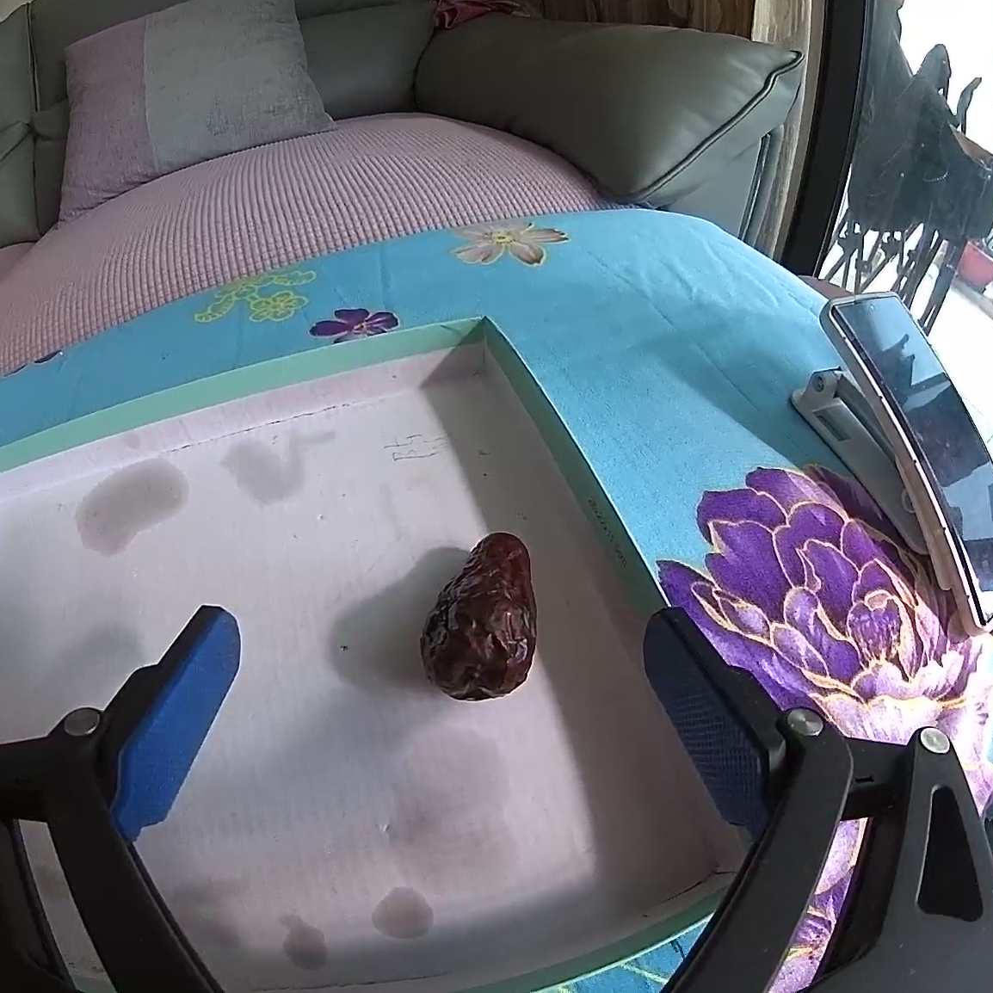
- The wrinkled date at (481, 626): how wide?
- 29 mm
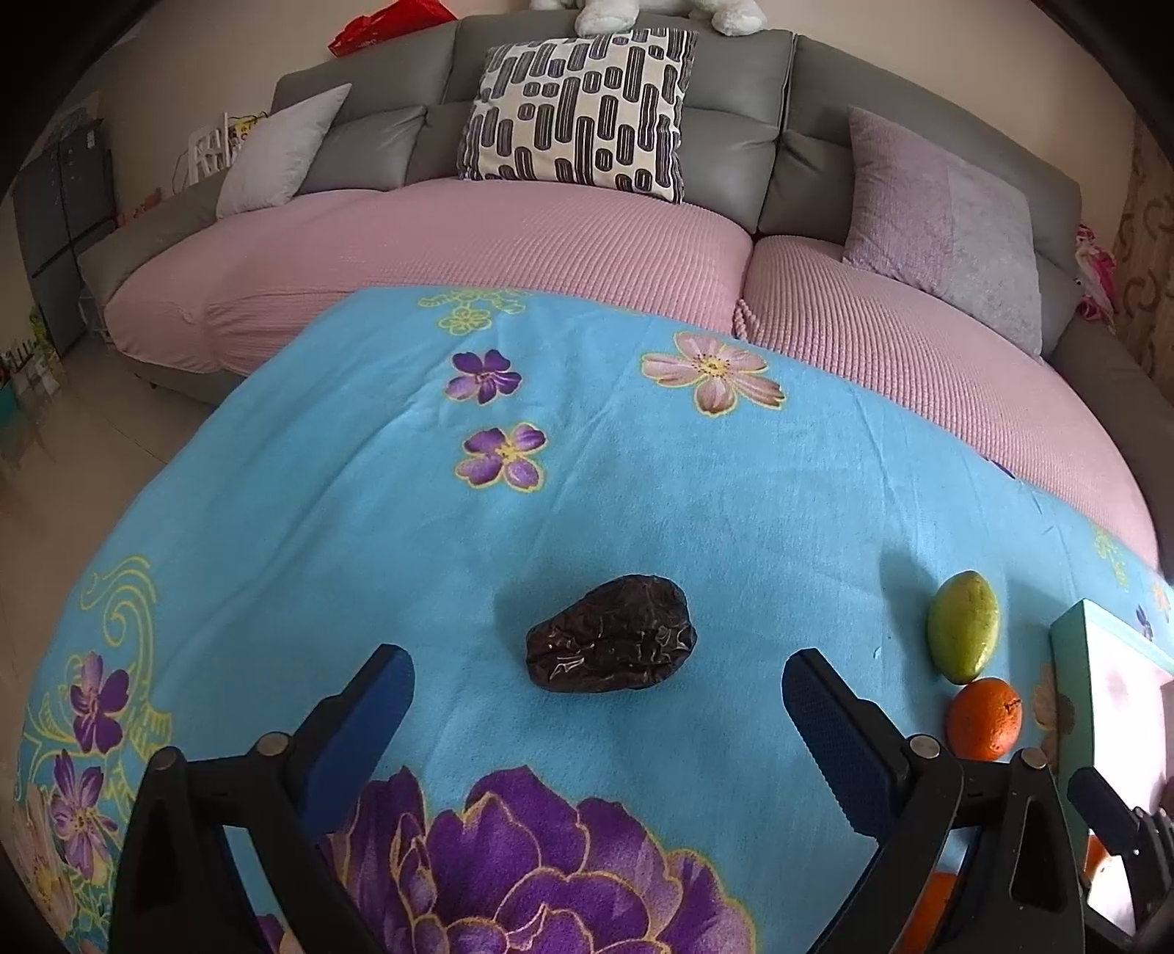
- The wrinkled dark date at (629, 634): how wide?
A) 21 mm B) 13 mm C) 33 mm D) 8 mm
- C) 33 mm
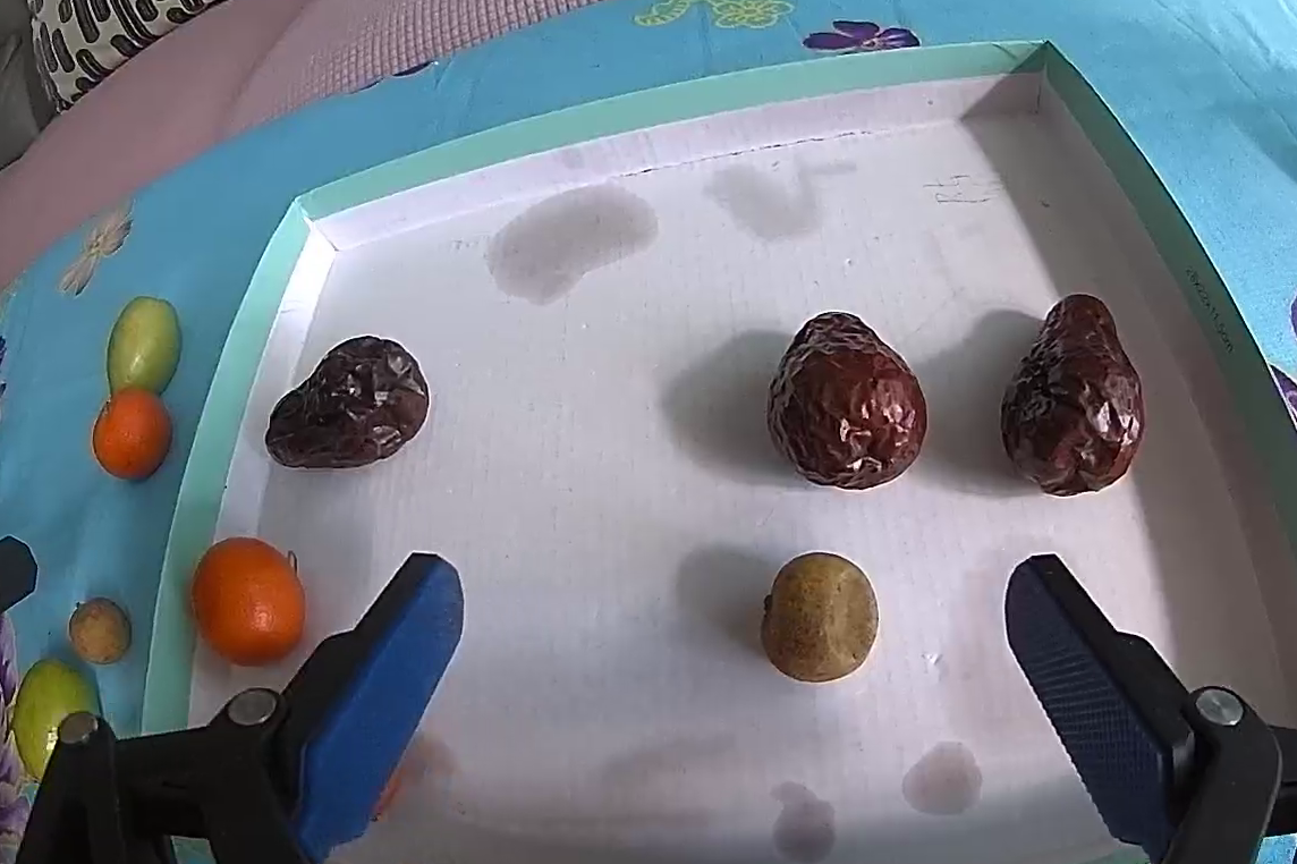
- The small brown fruit at (823, 604): how wide?
- 22 mm
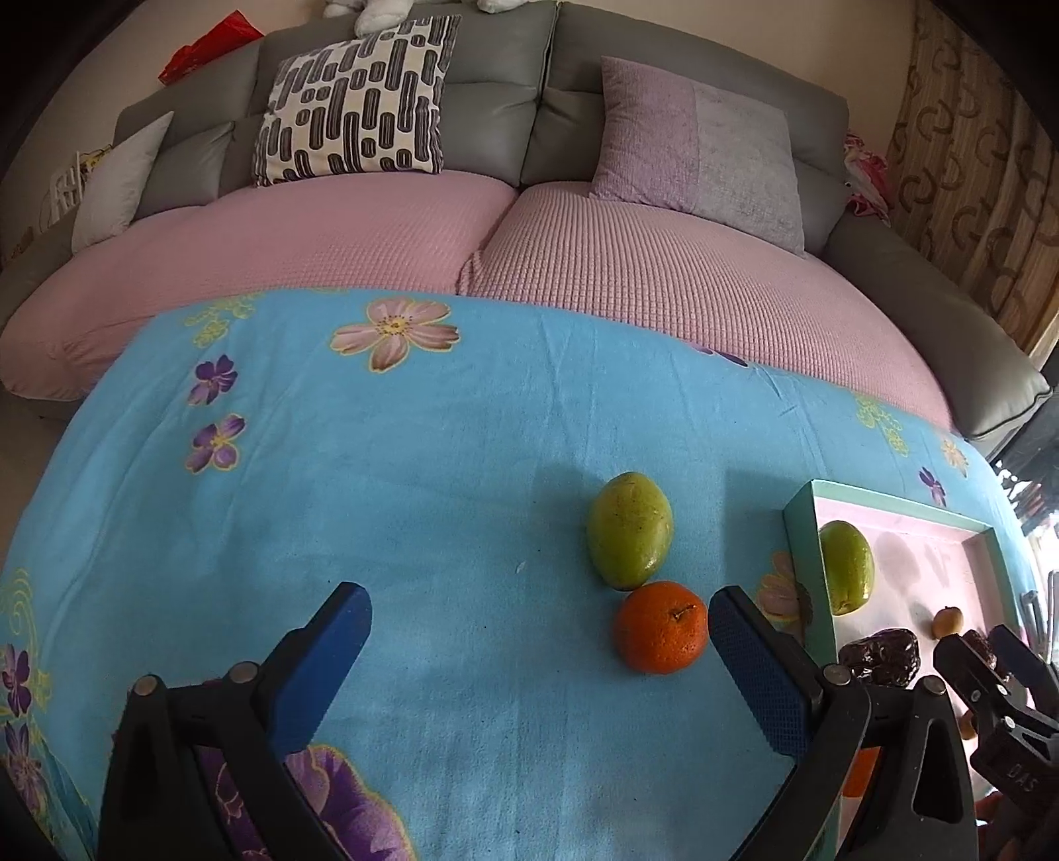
- The green mango at (630, 518): how wide?
A) 21 mm B) 43 mm
- B) 43 mm
